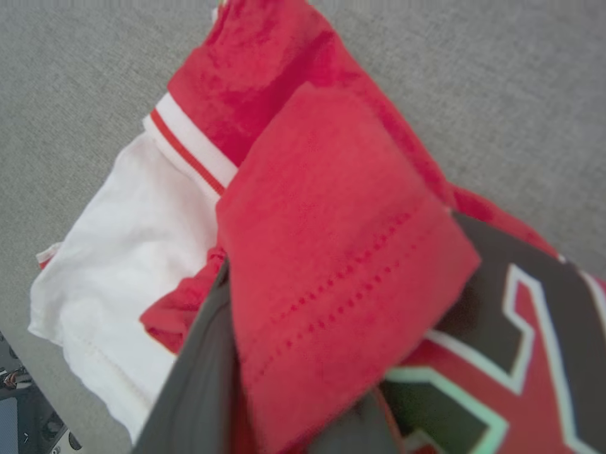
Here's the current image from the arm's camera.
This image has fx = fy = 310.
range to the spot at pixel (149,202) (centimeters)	10.1
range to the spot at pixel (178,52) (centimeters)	14.1
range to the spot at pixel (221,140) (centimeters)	10.0
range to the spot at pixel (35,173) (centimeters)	15.2
